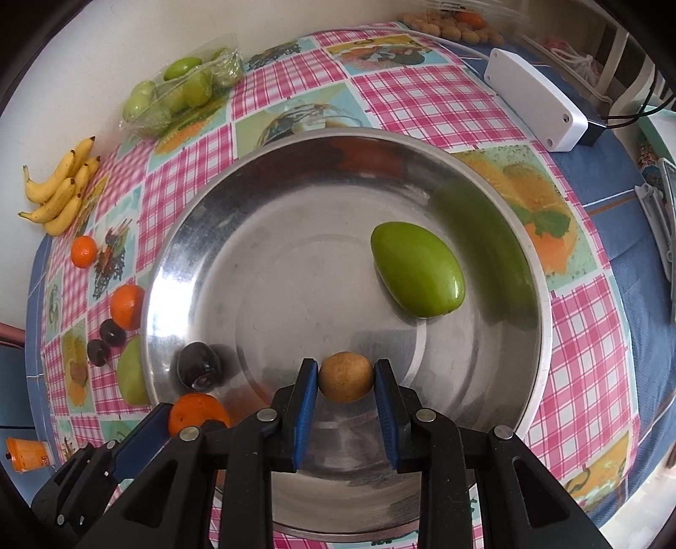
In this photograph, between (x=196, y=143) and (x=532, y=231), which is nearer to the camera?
(x=532, y=231)

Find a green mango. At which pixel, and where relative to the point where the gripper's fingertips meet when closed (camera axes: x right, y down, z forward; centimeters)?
[417,275], offset (3.2, -4.6, -1.8)

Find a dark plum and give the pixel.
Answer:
[197,368]

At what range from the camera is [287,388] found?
0.101 m

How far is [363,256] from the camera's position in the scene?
150 millimetres

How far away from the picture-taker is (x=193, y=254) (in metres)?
0.154

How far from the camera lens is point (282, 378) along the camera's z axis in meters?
0.144

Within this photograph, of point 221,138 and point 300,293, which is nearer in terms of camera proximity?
point 300,293

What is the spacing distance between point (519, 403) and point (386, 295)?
9.2 centimetres

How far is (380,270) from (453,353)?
0.196 ft

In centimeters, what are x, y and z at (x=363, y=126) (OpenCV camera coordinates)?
(1.6, -13.4, 17.2)

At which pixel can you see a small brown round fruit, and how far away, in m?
[344,377], 0.111 m

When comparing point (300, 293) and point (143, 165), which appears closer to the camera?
point (300, 293)

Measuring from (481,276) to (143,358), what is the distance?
21.0 cm

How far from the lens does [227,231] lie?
0.530ft

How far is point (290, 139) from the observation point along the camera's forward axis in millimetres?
138

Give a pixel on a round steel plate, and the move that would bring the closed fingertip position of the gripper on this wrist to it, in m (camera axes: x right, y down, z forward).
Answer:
(202, 203), offset (-0.093, -0.098, 0.014)

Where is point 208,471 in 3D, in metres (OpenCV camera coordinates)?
(-0.043, 0.055, 0.061)

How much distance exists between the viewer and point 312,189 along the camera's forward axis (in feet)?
0.522

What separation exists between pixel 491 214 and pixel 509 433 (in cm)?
10.4

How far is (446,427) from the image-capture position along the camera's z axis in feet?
0.234
